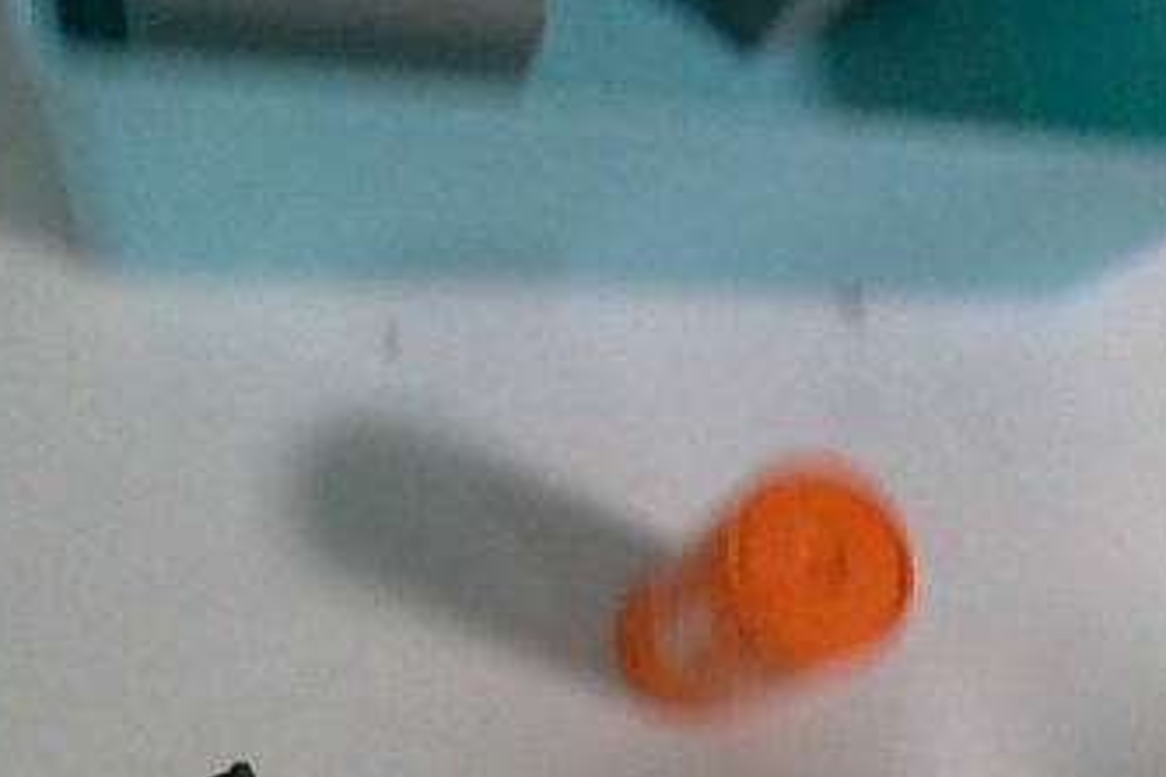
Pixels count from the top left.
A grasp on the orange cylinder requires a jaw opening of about 3.5 cm.
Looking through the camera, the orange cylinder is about 26.2 cm away.
